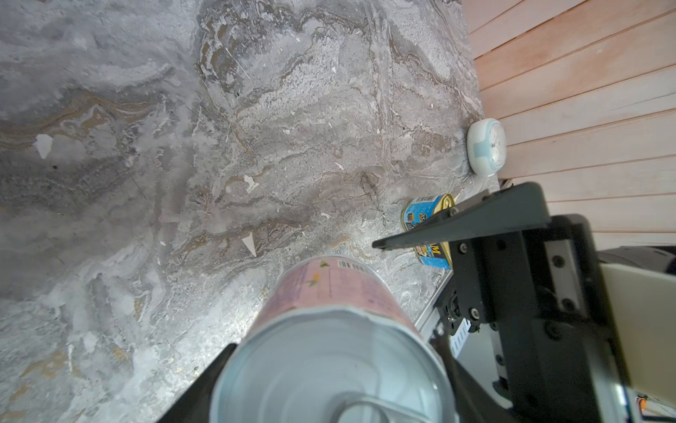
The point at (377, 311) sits 2.9 inches from the camera.
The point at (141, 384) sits 6.3 inches from the camera.
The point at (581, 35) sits 16.6 inches from the camera.
